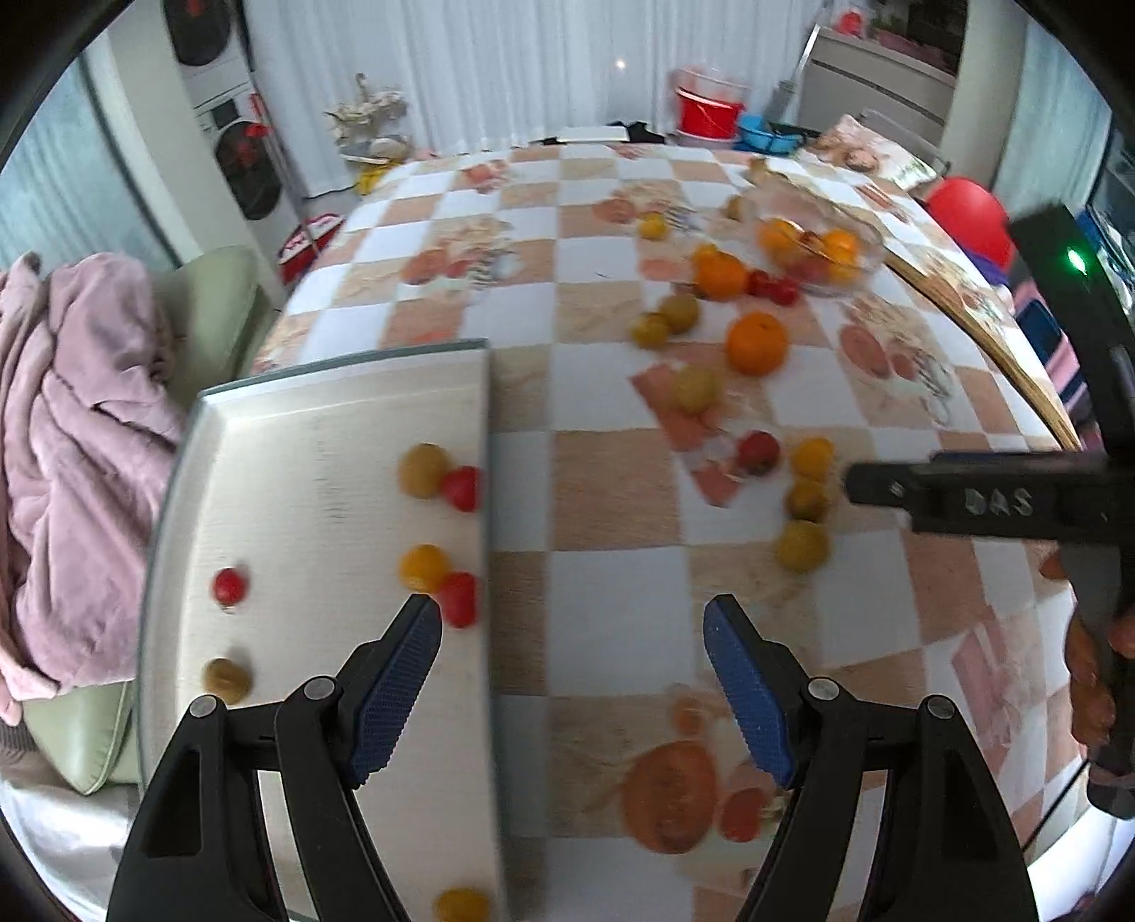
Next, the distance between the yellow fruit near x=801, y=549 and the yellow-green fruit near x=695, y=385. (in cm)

9.9cm

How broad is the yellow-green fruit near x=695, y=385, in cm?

2.6cm

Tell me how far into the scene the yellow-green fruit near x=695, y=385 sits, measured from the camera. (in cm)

21.9cm

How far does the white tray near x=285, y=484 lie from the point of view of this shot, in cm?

21.7cm

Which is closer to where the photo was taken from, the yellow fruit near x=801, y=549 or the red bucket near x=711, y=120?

The yellow fruit

